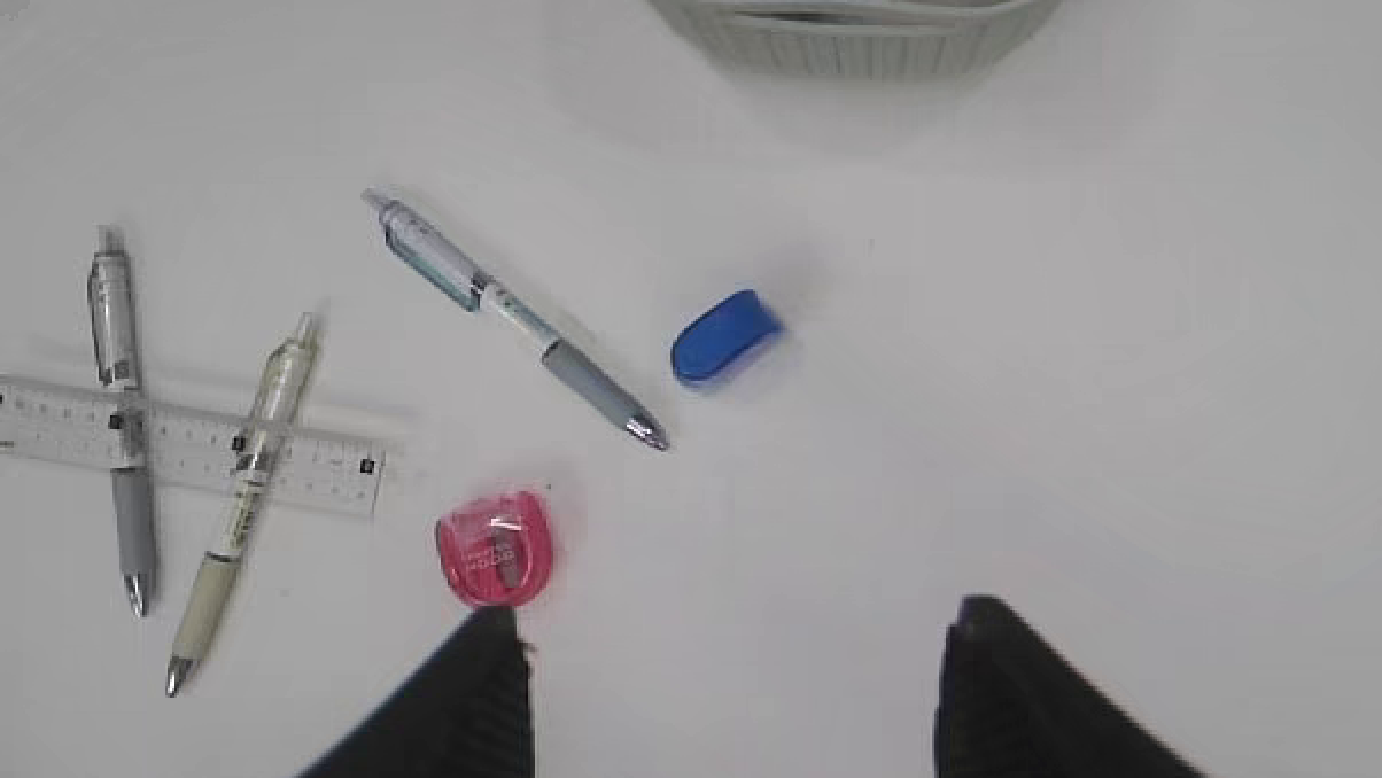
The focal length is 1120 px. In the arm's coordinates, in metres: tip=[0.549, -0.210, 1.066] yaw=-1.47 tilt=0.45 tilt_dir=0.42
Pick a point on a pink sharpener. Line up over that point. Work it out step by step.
Pink sharpener: at (492, 538)
Where the gripper would land: (832, 466)
Gap right in the picture ≈ -0.121 m
Gap up in the picture ≈ -0.025 m
Picture right, in the arm's axes = (cos(yaw), sin(yaw)) = (cos(-1.47), sin(-1.47)) = (0.101, -0.995)
Picture up, in the arm's axes = (-sin(yaw), cos(yaw)) = (0.995, 0.101)
Move = gap right × picture right + gap up × picture up = -0.121 × (0.101, -0.995) + (-0.025) × (0.995, 0.101) = (-0.037, 0.118) m
New position = tip + move = (0.549, -0.210) + (-0.037, 0.118) = (0.512, -0.092) m
Length of the move = √((-0.037)² + 0.118²) = 0.124 m
Already lined up (within 0.02 m)? 0.124 ≥ 0.02, so no
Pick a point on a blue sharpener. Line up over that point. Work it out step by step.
Blue sharpener: at (717, 338)
Where the gripper would land: (832, 466)
Gap right in the picture ≈ -0.038 m
Gap up in the picture ≈ 0.045 m
Picture right, in the arm's axes = (cos(yaw), sin(yaw)) = (cos(-1.47), sin(-1.47)) = (0.101, -0.995)
Picture up, in the arm's axes = (-sin(yaw), cos(yaw)) = (0.995, 0.101)
Move = gap right × picture right + gap up × picture up = -0.038 × (0.101, -0.995) + 0.045 × (0.995, 0.101) = (0.041, 0.042) m
New position = tip + move = (0.549, -0.210) + (0.041, 0.042) = (0.590, -0.168) m
Length of the move = √(0.041² + 0.042²) = 0.059 m
Already lined up (within 0.02 m)? 0.059 ≥ 0.02, so no
